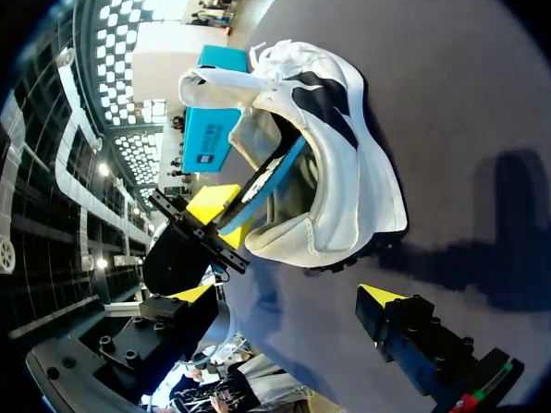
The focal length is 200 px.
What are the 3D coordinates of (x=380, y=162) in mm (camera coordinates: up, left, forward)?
(39, -89, 146)

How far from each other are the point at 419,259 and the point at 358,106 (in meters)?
0.153

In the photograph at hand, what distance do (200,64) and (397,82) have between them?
0.520 m

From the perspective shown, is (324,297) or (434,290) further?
(324,297)

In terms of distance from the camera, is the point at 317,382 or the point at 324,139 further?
the point at 317,382

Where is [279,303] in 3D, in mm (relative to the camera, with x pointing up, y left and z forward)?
(-189, -6, 347)

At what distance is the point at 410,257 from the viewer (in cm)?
13.6

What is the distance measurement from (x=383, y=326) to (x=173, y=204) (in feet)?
0.681

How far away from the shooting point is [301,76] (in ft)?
0.518

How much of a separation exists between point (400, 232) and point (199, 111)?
455 millimetres

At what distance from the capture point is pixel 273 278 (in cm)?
36.5

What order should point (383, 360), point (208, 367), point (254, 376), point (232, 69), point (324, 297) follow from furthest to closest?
1. point (208, 367)
2. point (254, 376)
3. point (232, 69)
4. point (324, 297)
5. point (383, 360)

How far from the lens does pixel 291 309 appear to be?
1.020ft

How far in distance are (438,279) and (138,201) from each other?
27.953 ft

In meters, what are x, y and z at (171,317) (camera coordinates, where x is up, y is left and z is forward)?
(-0.044, 0.043, 0.061)

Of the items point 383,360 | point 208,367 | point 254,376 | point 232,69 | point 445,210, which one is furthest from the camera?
point 208,367

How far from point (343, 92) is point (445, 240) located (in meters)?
0.157

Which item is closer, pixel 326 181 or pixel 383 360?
pixel 326 181

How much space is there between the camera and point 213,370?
2684mm

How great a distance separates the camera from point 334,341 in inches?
8.45

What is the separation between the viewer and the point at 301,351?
0.284 m

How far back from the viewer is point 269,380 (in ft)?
3.080

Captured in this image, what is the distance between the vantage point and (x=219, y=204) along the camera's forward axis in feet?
0.415
